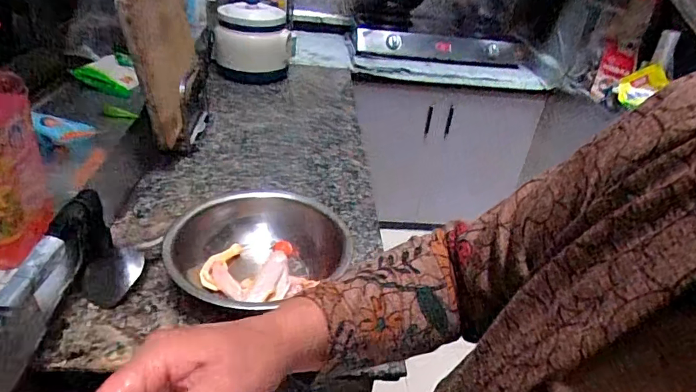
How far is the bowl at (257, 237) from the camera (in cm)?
73.9
